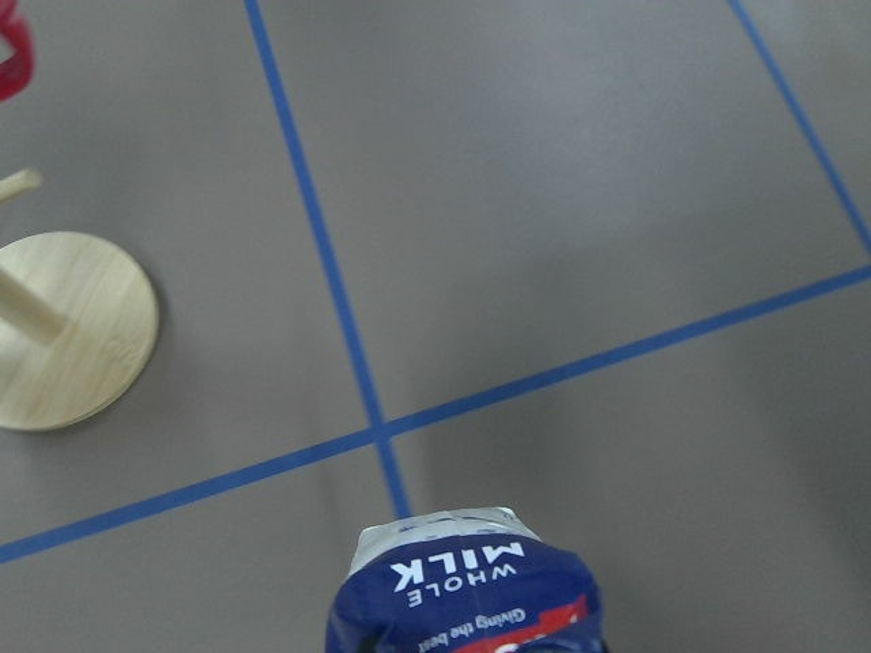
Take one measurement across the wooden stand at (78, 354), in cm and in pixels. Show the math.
True span ≈ 12.9 cm
Endpoints: (78, 233), (78, 421)
Span in the image = 421 − 233 = 188 px
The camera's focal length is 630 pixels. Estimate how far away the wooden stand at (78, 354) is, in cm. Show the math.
Depth = focal length × true span / span in the image = 630 × 12.9 / 188 = 43.2 cm
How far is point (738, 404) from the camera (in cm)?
46.1
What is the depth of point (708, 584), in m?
0.42
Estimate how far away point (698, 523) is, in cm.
43.0
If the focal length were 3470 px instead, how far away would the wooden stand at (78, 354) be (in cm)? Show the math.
Depth = focal length × true span / span in the image = 3470 × 12.9 / 188 = 238.1 cm
